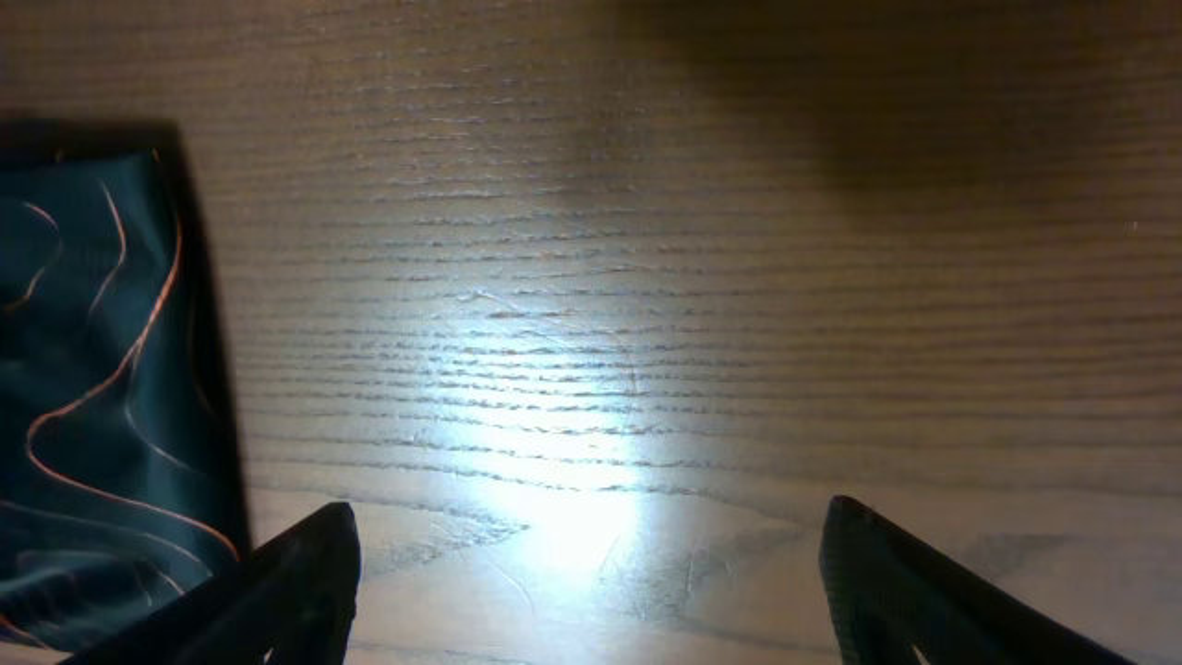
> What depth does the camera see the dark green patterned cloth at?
It's 18.8 cm away.
